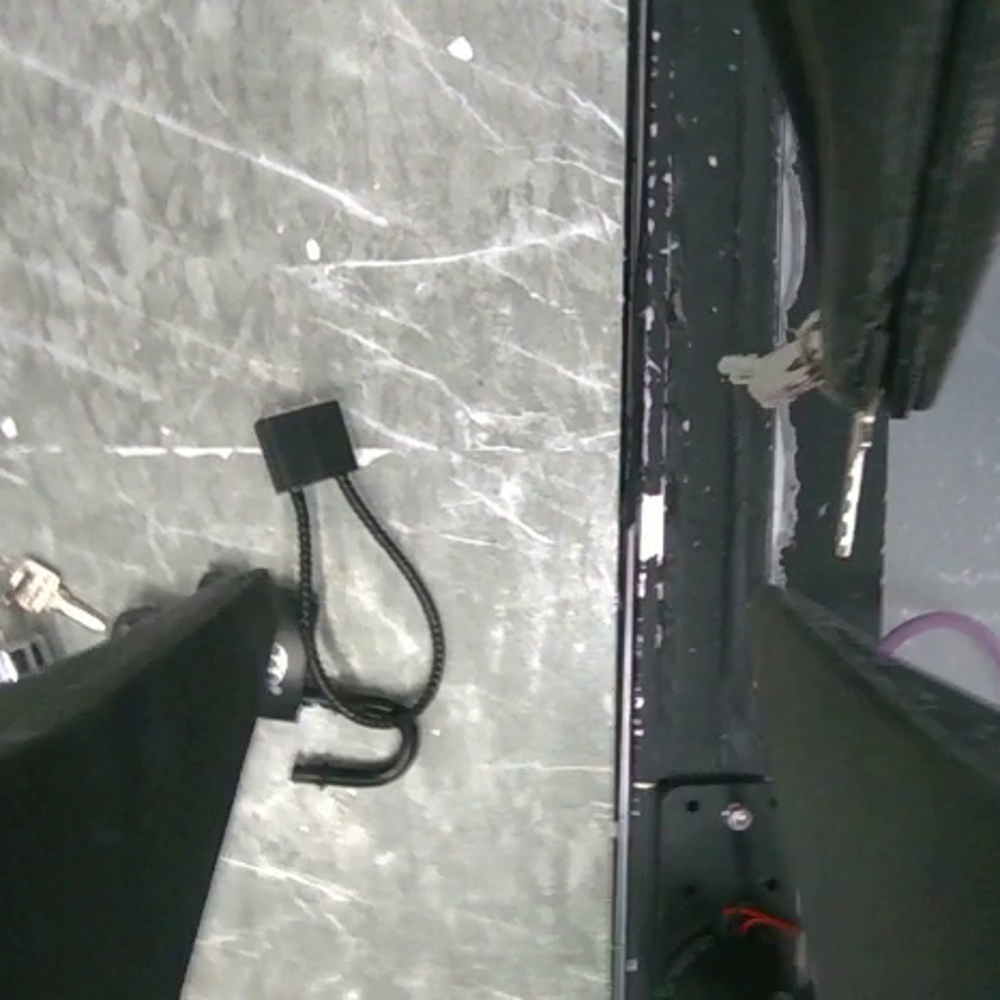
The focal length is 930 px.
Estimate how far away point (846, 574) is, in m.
0.43
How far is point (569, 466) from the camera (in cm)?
41.3
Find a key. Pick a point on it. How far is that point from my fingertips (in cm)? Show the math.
Where the fingertips would meet: pixel (511, 600), depth ≈ 14.9 cm
Key: pixel (37, 586), depth ≈ 37.8 cm
Forward = object depth - fingertip depth = 37.8 - 14.9 = 22.9 cm
Right of the fingertips ≈ -20.4 cm
Down from the fingertips ≈ 2.2 cm
Total distance = √(forward² + right² + down²) = √(22.9² + (-20.4)² + 2.2²) = 30.7 cm
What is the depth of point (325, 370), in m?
0.39
